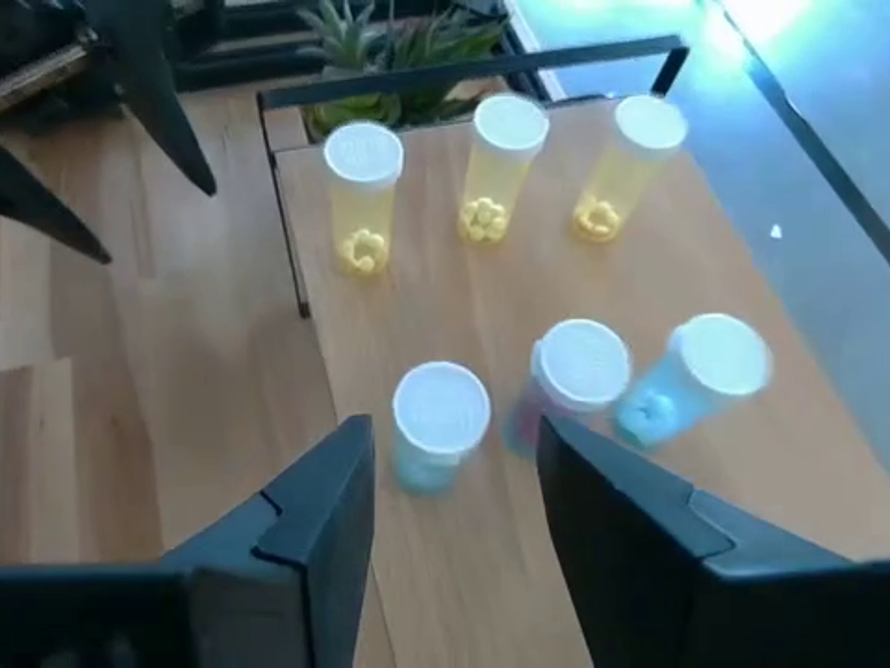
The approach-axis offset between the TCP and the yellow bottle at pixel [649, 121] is one hundred thirty-two millimetres.
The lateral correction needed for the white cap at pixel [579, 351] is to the right.
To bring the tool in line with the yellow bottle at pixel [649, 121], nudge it right.
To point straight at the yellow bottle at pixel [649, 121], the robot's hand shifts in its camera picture up.
